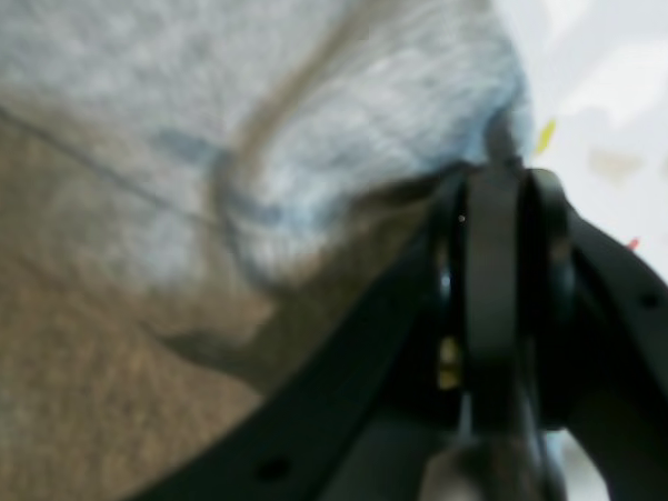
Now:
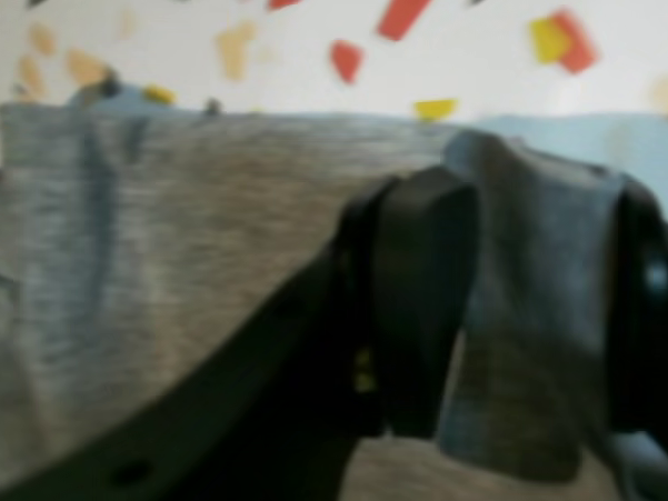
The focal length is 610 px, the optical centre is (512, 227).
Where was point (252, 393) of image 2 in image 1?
on the gripper
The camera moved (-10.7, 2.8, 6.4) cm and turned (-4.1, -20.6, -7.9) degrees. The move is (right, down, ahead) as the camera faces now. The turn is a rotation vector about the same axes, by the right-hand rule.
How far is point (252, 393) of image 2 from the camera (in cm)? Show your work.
Match in image 1: it moves with the camera, so can't triangulate
Estimated depth ≈ 6.7 cm
